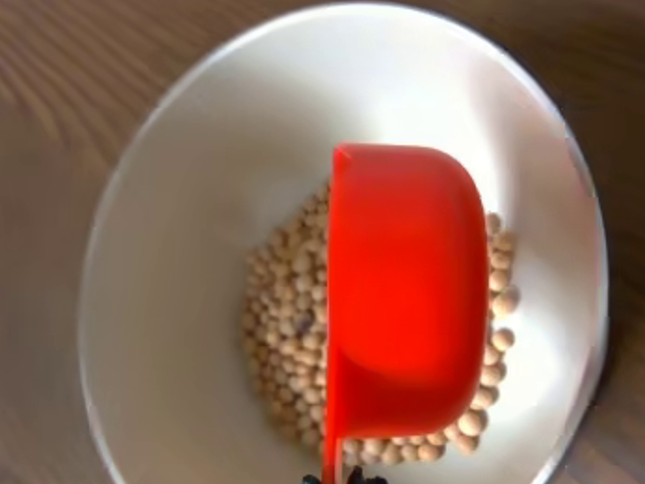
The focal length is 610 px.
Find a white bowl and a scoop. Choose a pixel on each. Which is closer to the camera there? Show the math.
White bowl: pixel (357, 71), depth ≈ 18.9 cm
Scoop: pixel (408, 252), depth ≈ 9.7 cm
Comparison: 9.7 < 18.9
Closer: scoop
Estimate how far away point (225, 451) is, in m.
0.218
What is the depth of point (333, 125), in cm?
21.7
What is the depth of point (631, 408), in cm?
21.5
